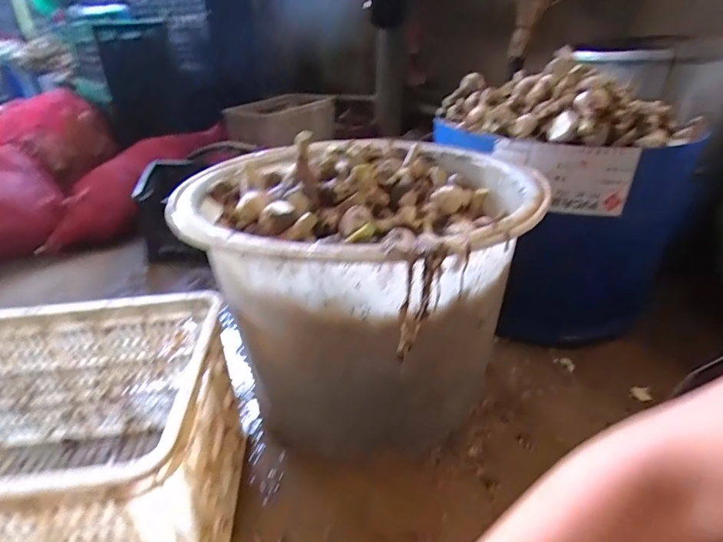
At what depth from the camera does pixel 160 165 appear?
4.573 feet

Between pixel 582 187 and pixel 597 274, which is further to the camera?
pixel 597 274

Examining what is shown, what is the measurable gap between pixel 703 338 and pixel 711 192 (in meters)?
0.483

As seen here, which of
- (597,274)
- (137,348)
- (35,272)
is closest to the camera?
(137,348)

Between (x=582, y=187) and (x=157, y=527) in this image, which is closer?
(x=157, y=527)

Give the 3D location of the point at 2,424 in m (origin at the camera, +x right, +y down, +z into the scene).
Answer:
(-0.666, 0.284, 0.802)

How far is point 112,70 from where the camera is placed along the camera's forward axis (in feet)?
5.829

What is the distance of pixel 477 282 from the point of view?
2.083ft

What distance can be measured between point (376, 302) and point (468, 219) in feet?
1.090

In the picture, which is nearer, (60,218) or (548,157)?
(548,157)

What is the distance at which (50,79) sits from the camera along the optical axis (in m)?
2.113

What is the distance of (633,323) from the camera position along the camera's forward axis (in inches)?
39.48

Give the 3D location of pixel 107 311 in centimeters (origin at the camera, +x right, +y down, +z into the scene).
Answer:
(-42.7, 6.8, 72.5)

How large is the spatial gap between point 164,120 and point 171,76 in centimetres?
21.0

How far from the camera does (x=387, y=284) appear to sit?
1.871 feet

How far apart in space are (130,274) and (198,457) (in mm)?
970

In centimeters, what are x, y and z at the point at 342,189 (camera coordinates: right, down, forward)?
(-3.4, -14.7, 77.7)

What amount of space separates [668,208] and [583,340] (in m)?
0.345

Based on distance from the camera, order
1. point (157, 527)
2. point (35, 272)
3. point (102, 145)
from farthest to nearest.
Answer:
point (102, 145), point (35, 272), point (157, 527)

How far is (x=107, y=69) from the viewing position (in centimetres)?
176.7

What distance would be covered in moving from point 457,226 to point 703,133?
21.94 inches

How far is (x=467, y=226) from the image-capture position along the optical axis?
2.596 ft

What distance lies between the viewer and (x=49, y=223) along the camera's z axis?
146.8 cm
